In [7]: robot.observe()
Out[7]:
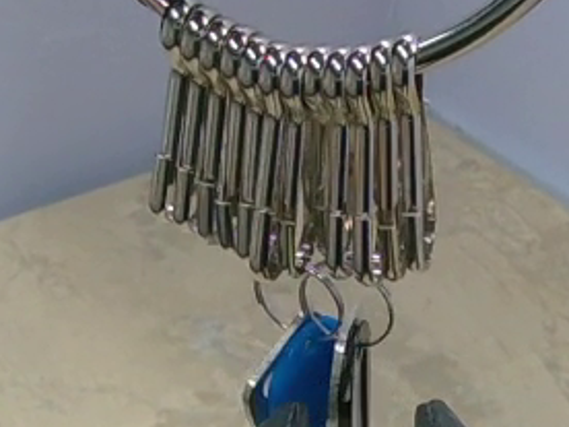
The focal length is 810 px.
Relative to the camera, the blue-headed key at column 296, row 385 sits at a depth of 15cm.
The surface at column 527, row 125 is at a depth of 78cm.
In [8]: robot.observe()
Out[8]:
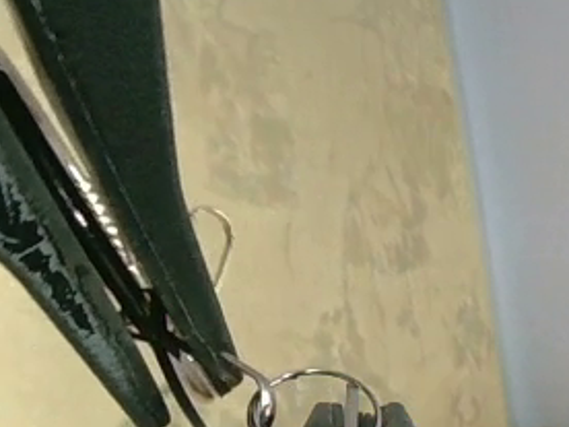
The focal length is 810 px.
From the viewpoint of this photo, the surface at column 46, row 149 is 11cm away.
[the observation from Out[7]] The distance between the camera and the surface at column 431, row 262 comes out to 65cm.
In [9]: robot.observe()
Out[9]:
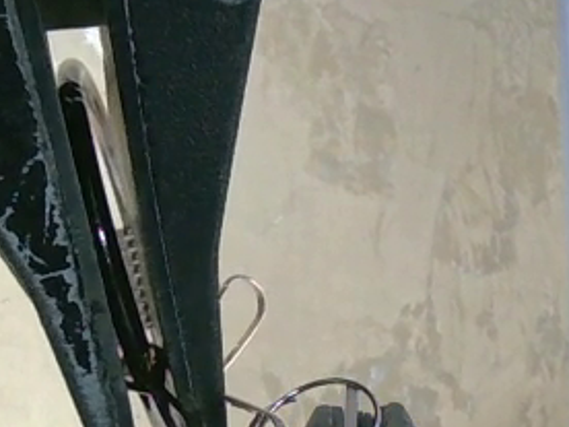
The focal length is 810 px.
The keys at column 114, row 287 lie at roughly 12cm from the camera.
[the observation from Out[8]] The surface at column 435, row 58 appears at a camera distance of 79cm.
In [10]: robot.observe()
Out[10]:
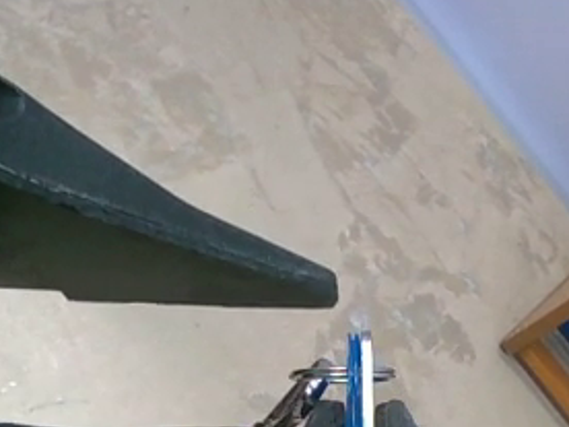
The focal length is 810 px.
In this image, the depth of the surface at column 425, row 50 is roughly 69cm.
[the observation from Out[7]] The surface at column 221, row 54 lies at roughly 13cm from the camera.
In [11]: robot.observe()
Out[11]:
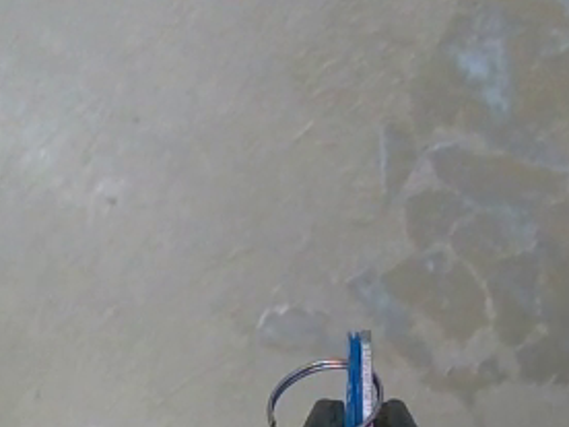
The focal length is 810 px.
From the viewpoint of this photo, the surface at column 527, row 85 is 23cm away.
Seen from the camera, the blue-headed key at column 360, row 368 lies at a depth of 13cm.
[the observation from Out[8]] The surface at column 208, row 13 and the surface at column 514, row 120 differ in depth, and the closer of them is the surface at column 208, row 13.
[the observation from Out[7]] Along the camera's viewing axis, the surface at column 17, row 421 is 52cm out.
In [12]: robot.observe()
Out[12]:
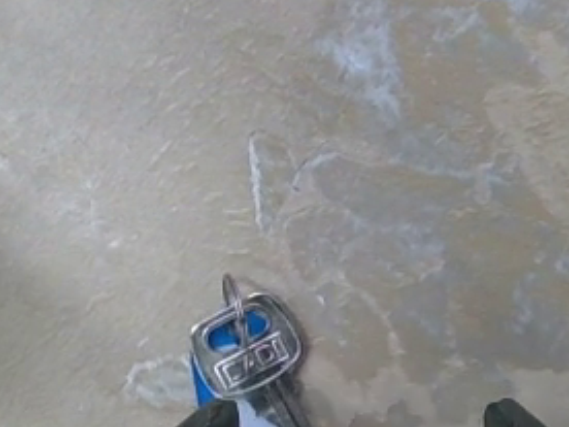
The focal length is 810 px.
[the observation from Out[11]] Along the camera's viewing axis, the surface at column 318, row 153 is 23cm out.
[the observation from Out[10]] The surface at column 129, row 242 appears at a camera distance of 15cm.
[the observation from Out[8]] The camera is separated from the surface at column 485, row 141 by 81cm.
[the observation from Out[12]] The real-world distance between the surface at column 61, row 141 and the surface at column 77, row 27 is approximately 3cm.
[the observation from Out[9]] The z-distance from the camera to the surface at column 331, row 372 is 58cm.
